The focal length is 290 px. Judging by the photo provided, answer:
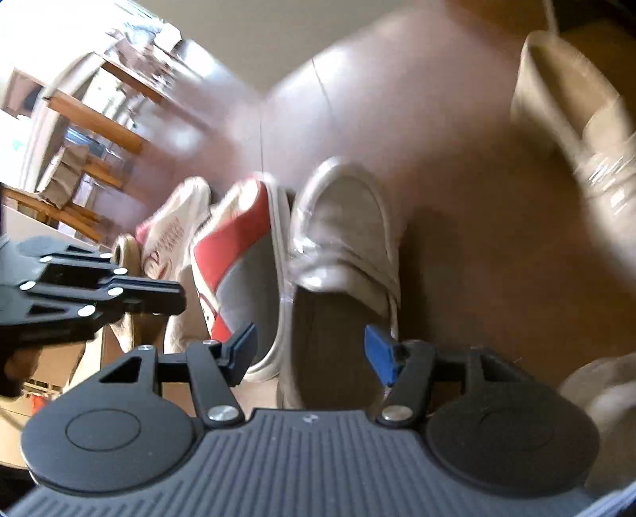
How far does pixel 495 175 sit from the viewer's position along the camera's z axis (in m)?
0.216

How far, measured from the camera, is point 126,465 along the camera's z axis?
3.7 centimetres

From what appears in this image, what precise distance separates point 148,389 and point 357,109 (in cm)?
40.6

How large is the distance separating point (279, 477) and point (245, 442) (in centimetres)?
1.2

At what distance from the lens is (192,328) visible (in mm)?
371

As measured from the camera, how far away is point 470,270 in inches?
8.21

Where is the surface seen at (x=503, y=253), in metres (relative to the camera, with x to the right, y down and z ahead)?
(0.155, -0.006, 0.193)

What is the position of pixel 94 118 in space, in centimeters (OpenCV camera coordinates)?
(-126.3, -84.5, 123.3)

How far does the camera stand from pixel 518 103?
0.687 ft

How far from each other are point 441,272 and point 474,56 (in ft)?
0.986

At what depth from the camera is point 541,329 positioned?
15.5 cm

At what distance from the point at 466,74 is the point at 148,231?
55.9 cm

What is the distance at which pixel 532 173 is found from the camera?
0.629 ft

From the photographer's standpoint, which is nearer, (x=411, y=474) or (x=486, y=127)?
(x=411, y=474)

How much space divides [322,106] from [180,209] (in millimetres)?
310

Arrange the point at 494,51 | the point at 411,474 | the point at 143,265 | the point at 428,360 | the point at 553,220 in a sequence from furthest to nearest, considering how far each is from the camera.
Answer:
the point at 143,265 > the point at 494,51 > the point at 553,220 > the point at 428,360 > the point at 411,474

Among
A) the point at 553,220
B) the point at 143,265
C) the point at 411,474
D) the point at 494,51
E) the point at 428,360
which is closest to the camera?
the point at 411,474

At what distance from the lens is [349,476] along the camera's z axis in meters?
0.041

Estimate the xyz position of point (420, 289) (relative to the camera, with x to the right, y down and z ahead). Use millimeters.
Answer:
(94, 23, 231)

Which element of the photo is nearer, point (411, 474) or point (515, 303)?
point (411, 474)

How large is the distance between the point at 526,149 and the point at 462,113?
8.7 centimetres

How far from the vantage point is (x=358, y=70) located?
0.405 metres

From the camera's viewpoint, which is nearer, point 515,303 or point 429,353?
point 429,353
